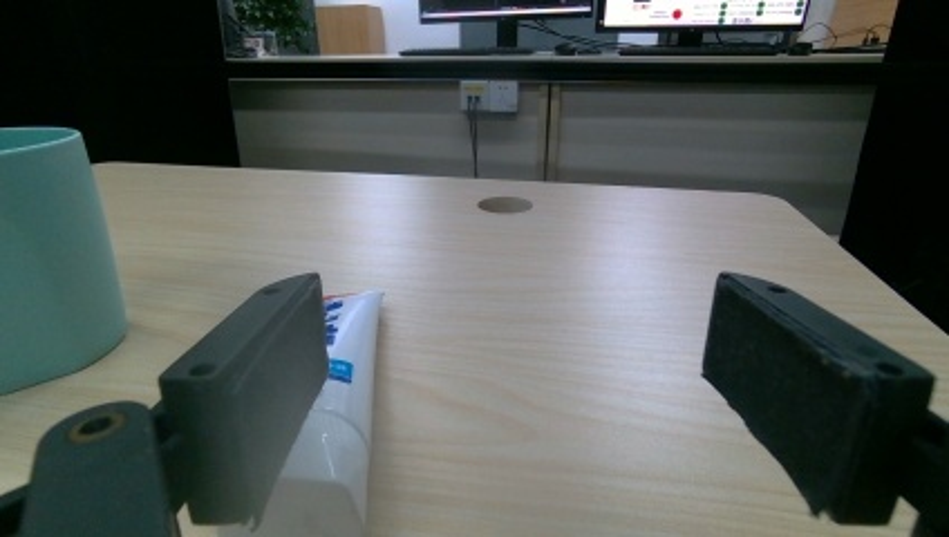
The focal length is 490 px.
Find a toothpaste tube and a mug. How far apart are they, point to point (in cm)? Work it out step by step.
Toothpaste tube: at (321, 488), depth ≈ 10.3 cm
Mug: at (63, 323), depth ≈ 21.2 cm
Gap across the image ≈ 15.0 cm
Depth gap = 21.2 - 10.3 = 10.9 cm
Total distance = √(gap across the image² + depth gap²) = √(15.0² + 10.9²) = 18.5 cm
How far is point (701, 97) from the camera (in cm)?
124.3
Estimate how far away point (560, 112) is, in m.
1.366
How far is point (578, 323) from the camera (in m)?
0.256
